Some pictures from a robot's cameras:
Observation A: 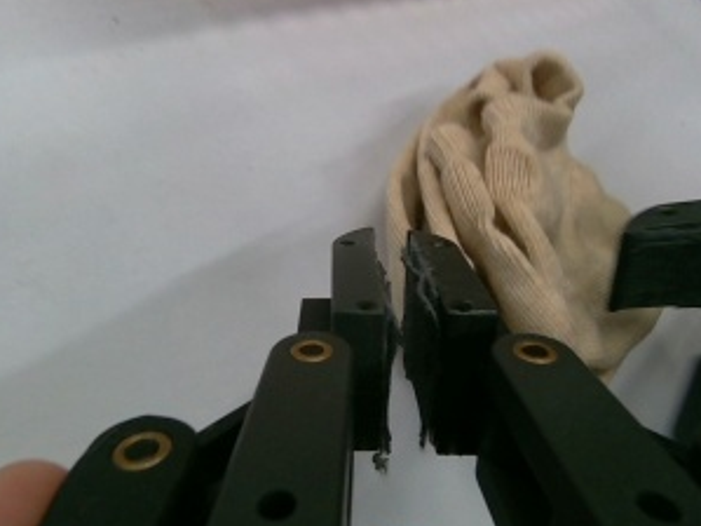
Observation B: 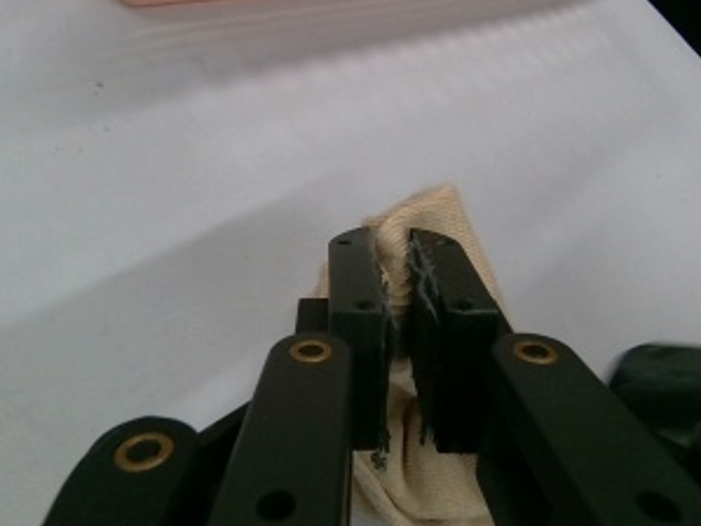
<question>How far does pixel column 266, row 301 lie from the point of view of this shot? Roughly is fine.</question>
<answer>136 mm.</answer>
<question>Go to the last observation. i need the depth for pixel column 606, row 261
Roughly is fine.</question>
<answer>209 mm.</answer>
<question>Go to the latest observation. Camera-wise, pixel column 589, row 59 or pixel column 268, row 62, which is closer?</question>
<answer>Pixel column 268, row 62.</answer>
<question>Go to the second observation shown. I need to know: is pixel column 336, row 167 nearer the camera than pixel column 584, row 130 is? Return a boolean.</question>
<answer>True</answer>
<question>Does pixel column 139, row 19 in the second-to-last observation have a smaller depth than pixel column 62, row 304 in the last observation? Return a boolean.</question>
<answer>False</answer>
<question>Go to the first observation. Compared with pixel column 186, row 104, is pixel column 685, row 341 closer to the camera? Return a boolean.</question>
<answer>False</answer>
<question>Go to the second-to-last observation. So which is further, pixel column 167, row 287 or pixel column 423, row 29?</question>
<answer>Pixel column 423, row 29.</answer>
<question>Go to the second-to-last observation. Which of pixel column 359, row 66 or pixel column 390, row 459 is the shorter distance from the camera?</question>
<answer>Pixel column 390, row 459.</answer>
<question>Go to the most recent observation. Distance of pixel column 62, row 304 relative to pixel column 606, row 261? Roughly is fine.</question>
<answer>195 mm.</answer>
